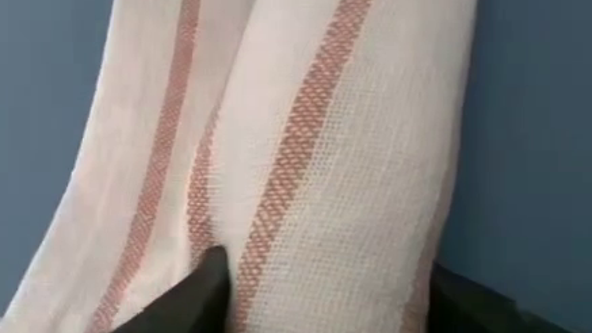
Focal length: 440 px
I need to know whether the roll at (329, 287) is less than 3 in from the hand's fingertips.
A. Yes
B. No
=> A. Yes
